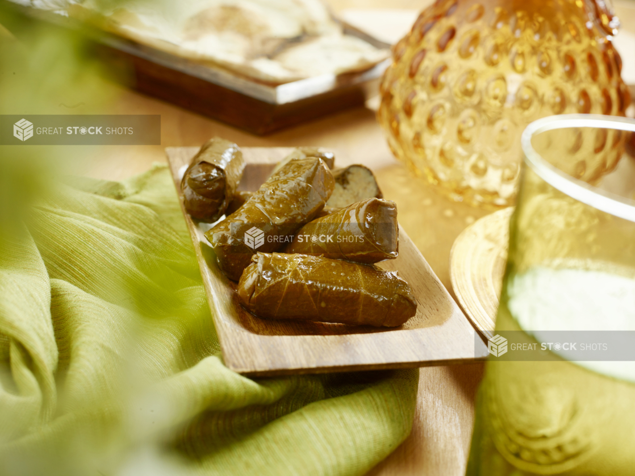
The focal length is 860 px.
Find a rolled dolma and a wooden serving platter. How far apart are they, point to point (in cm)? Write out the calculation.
Rolled dolma: pixel (324, 291), depth ≈ 38.6 cm
Wooden serving platter: pixel (321, 337), depth ≈ 35.9 cm
Gap across the image ≈ 1.8 cm
Depth gap = 38.6 - 35.9 = 2.7 cm
Distance = sqrt(gap across the image^2 + depth gap^2) = sqrt(1.8^2 + 2.7^2) = 3.2 cm
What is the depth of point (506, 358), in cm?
29.9
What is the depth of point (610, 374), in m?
0.281
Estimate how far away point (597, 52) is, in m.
0.503
